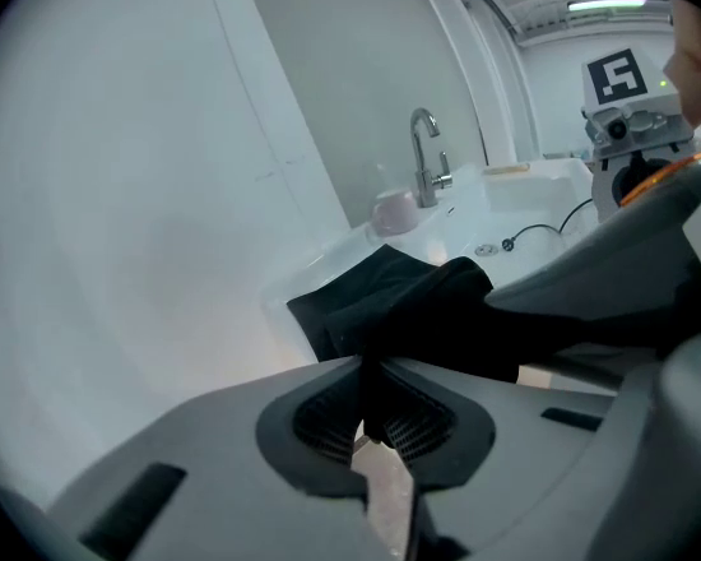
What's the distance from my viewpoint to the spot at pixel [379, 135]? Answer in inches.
21.7
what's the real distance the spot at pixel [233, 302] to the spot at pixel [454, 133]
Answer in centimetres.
122.7
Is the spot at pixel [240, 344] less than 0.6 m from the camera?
Yep.
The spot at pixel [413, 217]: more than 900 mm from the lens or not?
Nope.
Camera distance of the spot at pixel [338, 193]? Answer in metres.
0.526
